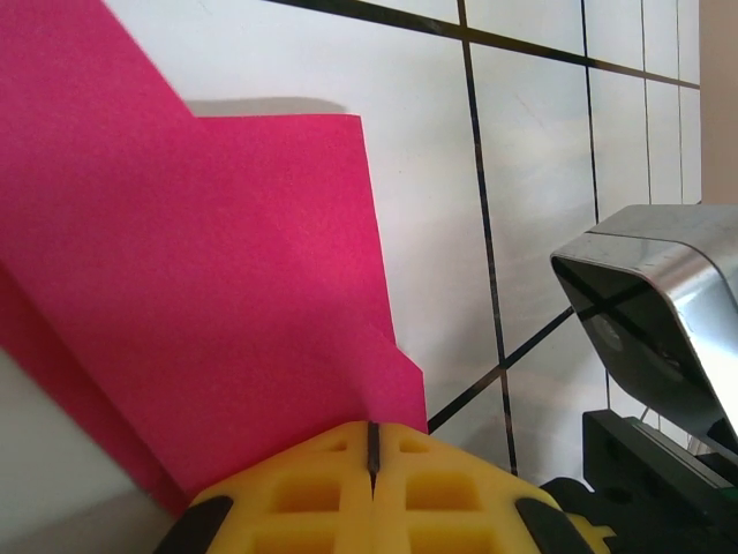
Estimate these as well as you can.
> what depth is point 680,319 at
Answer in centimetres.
7.4
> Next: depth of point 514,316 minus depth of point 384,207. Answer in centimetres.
4.7
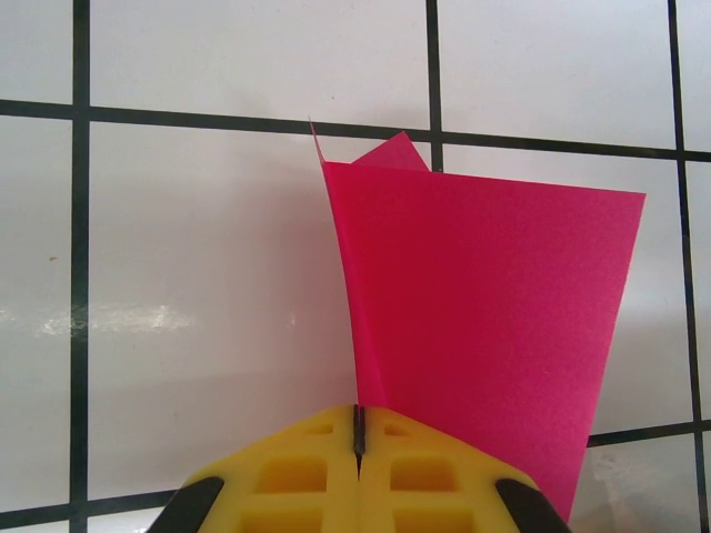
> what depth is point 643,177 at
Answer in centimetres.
15.8
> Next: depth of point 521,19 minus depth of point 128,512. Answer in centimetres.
3.8
